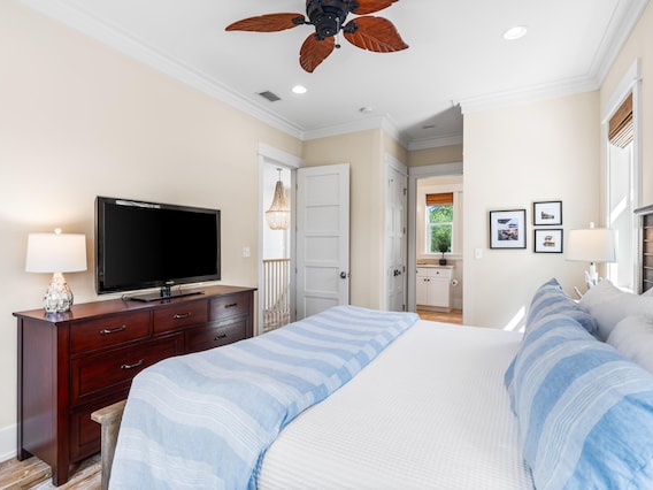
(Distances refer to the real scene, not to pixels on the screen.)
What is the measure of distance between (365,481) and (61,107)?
2778 millimetres

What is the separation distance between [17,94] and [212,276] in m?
1.78

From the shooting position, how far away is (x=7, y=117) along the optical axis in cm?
206

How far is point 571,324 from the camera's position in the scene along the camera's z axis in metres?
1.30

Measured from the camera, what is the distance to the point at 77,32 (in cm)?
238

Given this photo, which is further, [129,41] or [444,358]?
[129,41]

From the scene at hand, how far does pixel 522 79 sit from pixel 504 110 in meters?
0.38

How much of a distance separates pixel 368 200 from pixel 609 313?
303cm

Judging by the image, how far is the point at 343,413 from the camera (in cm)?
119

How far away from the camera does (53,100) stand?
7.44 feet

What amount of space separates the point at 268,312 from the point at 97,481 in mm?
3741

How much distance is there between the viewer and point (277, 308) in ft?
18.9

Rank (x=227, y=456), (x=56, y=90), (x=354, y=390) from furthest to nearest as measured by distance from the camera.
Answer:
(x=56, y=90) → (x=354, y=390) → (x=227, y=456)

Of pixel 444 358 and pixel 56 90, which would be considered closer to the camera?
pixel 444 358

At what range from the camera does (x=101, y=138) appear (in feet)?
8.29

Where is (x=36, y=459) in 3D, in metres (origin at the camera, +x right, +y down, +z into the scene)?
(-1.70, 1.26, 2.04)

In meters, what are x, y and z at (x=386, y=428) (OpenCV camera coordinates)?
(0.19, 0.57, 1.10)

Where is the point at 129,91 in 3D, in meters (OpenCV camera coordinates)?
(-1.53, -1.19, 2.71)

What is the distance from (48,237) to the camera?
77.8 inches

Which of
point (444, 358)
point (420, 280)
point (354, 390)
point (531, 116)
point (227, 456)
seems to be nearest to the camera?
point (227, 456)

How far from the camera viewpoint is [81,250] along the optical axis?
209 centimetres

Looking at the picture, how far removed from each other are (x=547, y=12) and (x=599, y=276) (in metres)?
2.25

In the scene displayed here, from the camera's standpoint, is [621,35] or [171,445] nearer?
[171,445]
